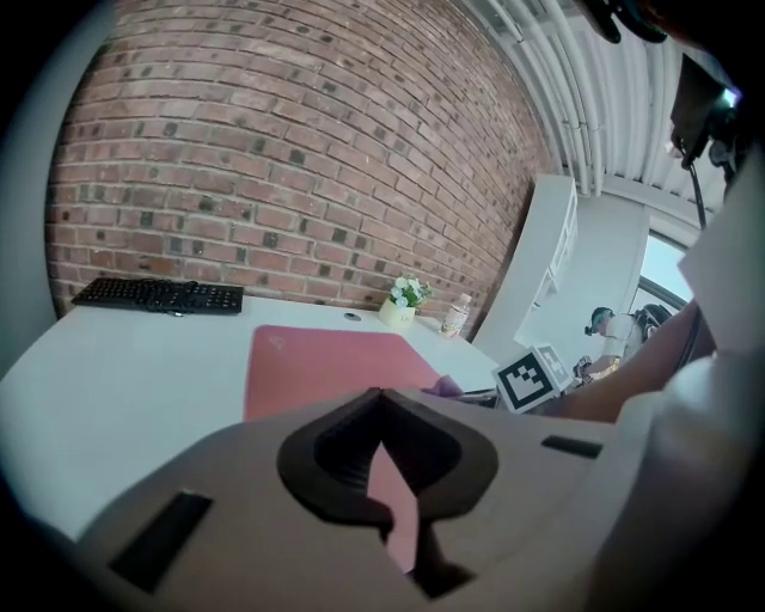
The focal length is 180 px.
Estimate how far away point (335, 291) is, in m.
0.608
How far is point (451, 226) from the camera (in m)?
0.750
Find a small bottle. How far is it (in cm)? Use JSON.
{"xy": [458, 313], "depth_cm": 63.3}
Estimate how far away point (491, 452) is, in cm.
4.3
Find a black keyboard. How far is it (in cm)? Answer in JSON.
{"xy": [227, 298], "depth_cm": 35.3}
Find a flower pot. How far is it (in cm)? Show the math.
Pixel: (397, 317)
Edges: (380, 311), (411, 321)
Apparent span = √((411 - 380)² + (321 - 311)²) = 33 px
Real span ≈ 11.2 cm
Distance from the camera = focal length × real span / apparent span = 180 × 11.2 / 33 = 61.1 cm
